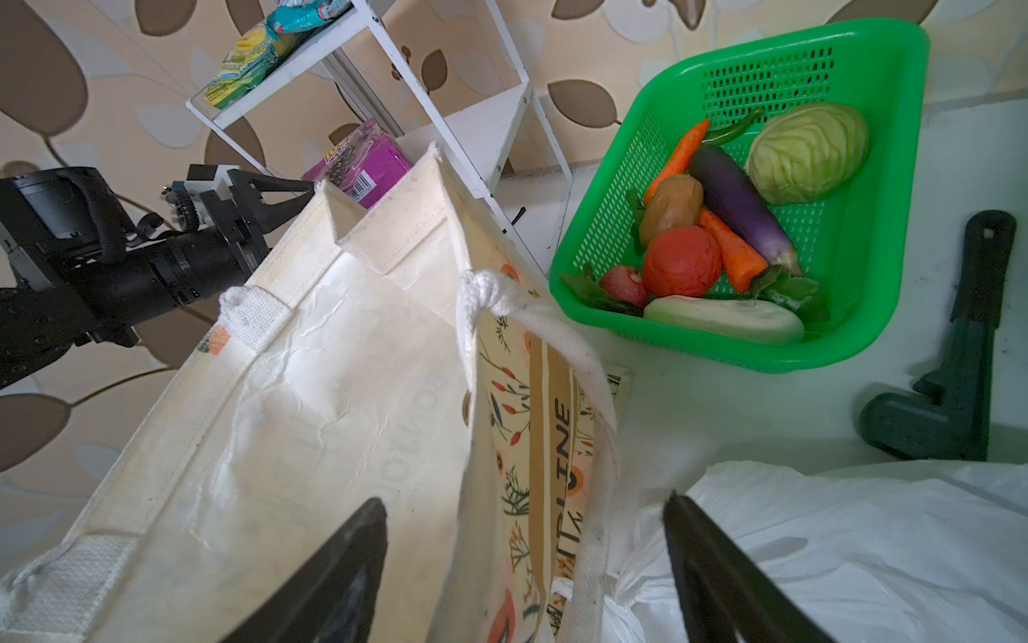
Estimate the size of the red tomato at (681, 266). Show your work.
Real size ≈ 6.5 cm
Edge pixels: (681, 227), (682, 295)
Size in pixels = √((682 − 681)² + (295 − 227)²) = 68 px
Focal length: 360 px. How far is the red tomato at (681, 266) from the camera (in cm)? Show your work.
Distance from the camera = focal length × real size / size in pixels = 360 × 6.5 / 68 = 34.4 cm
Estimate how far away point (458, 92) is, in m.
0.634
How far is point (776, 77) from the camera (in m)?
0.421
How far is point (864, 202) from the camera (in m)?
0.297
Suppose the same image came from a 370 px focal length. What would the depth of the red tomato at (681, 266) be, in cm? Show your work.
Distance from the camera = focal length × real size / size in pixels = 370 × 6.5 / 68 = 35.4 cm
